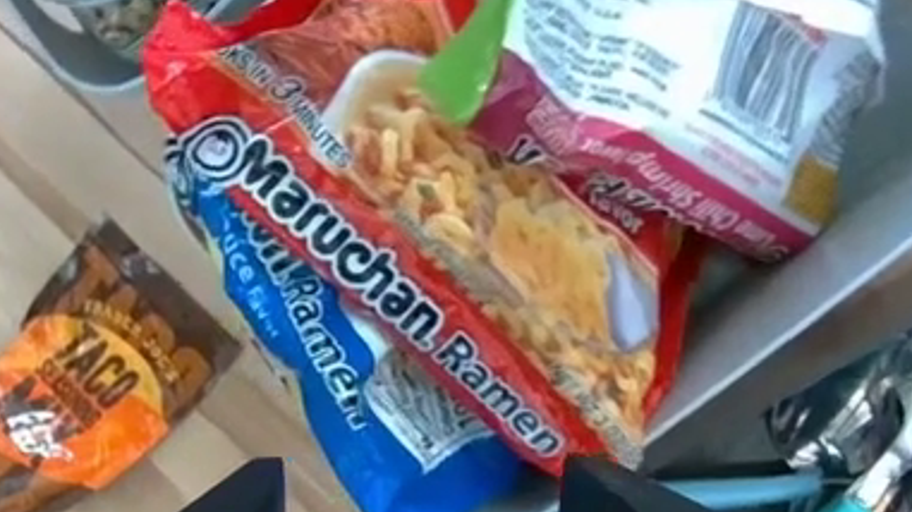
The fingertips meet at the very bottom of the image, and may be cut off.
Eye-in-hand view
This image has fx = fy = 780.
### Robot, is the ramen packet at x=427, y=276 under 89 mm from your finger tips? True or false?
true

